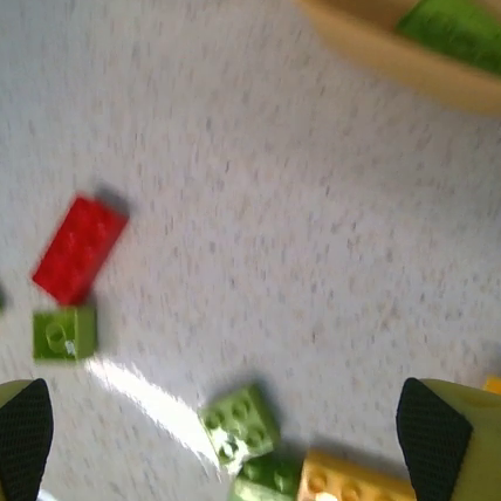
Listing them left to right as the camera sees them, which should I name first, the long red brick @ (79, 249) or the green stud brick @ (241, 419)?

the long red brick

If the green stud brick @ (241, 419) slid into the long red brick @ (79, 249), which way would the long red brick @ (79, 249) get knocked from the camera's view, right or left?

left

